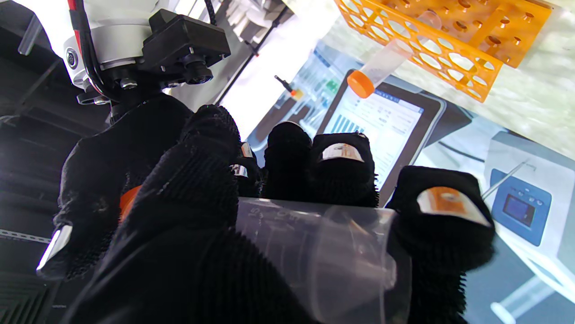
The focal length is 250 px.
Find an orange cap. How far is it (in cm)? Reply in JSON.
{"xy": [360, 83], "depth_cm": 28.0}
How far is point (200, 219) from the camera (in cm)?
6.4
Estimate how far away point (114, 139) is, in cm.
16.4
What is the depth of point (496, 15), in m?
0.20
